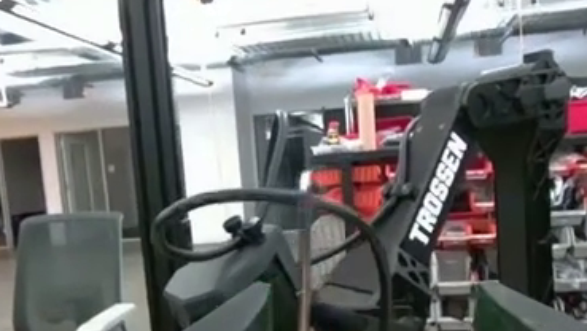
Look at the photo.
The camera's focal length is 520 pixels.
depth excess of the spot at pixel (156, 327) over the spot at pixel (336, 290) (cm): 16
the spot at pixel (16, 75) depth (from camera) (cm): 491
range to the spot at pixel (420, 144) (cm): 40
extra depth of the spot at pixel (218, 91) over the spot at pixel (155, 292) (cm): 454
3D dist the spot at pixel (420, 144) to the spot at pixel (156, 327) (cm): 31
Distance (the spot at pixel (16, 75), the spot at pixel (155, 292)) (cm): 510
